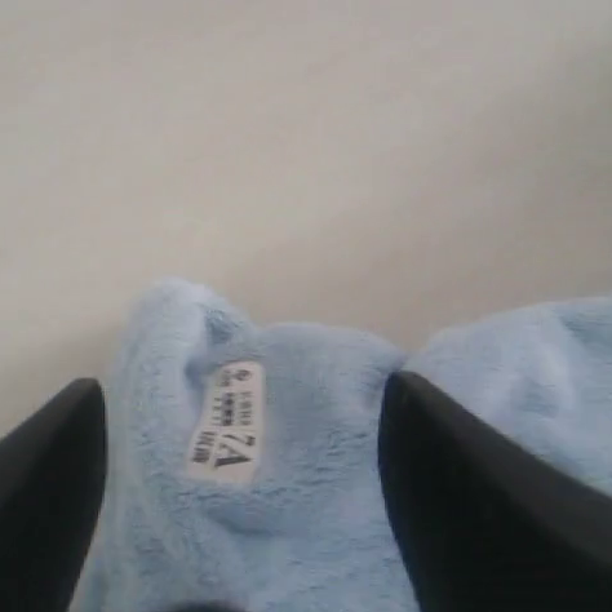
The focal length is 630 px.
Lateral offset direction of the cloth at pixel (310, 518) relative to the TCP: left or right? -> Right, I think.
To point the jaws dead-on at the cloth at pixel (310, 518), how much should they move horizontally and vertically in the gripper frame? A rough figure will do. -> Go 2 cm right and 5 cm down.
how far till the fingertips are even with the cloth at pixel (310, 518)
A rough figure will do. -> 4 cm in the pointing direction.
